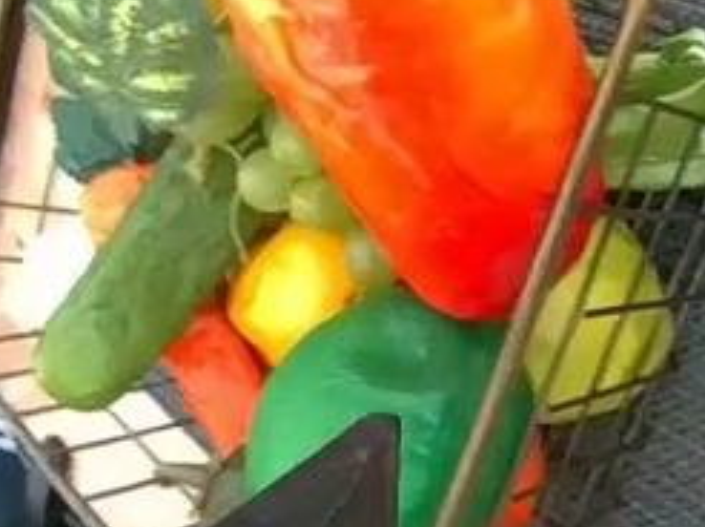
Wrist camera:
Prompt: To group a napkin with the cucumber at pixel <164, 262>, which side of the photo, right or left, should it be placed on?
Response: left

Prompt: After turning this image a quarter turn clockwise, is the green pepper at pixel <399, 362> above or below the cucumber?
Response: below

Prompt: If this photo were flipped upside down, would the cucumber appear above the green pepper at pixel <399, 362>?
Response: no

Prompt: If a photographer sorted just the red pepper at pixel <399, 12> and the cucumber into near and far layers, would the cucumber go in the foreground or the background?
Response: the background

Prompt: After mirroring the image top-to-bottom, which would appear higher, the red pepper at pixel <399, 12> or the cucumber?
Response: the cucumber

